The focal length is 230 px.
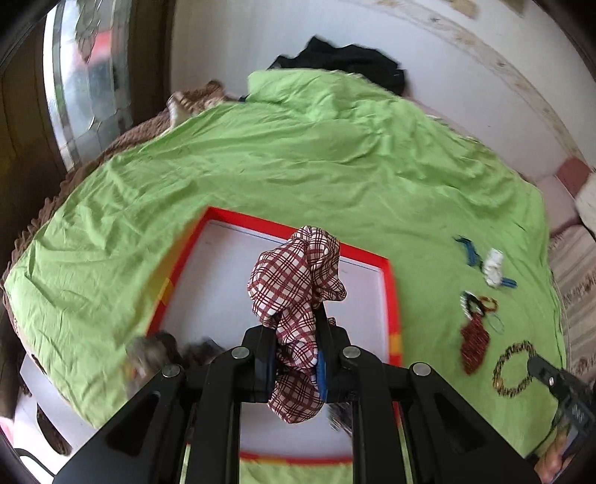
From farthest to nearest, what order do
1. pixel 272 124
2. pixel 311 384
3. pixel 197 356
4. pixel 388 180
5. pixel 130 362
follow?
pixel 388 180, pixel 272 124, pixel 197 356, pixel 130 362, pixel 311 384

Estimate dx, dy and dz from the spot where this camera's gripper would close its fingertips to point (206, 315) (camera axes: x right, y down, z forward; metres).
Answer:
(-0.095, 0.035, 0.091)

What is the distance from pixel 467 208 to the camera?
0.500m

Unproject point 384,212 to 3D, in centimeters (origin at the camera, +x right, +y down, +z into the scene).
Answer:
(17.1, -7.2, 41.9)

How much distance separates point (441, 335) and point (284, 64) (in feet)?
2.580

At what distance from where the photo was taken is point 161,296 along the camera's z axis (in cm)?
19.5

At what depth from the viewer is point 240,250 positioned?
11.01 inches

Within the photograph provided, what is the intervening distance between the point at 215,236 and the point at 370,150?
1.413 ft

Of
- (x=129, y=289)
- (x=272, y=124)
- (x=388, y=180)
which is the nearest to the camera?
(x=129, y=289)

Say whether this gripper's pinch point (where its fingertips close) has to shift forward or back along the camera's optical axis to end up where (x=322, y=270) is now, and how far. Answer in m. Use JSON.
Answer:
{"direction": "back", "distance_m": 0.023}

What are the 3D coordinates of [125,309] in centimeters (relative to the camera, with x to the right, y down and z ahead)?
(-18.6, 6.6, 19.1)

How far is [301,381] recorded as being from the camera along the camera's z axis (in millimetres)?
84

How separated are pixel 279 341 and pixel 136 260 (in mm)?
234

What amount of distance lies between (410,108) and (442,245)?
1.258 feet

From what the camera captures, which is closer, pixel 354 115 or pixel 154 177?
pixel 154 177

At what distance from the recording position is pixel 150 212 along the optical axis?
27.0 cm

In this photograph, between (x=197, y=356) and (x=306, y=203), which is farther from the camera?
(x=306, y=203)

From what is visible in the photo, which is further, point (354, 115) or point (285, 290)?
point (354, 115)

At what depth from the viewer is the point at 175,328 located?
20.3 centimetres

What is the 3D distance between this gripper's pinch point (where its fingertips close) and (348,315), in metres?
0.159

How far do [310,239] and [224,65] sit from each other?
1021 millimetres

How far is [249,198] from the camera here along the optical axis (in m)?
0.341

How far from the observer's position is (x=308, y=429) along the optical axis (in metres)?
0.174

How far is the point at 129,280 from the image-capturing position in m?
0.209

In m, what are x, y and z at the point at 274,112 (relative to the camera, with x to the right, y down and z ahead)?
(-0.054, -0.335, 0.490)

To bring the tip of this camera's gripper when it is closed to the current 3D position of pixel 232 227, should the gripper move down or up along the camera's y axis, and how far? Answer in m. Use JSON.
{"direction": "up", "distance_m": 0.063}

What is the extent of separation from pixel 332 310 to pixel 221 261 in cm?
14.6
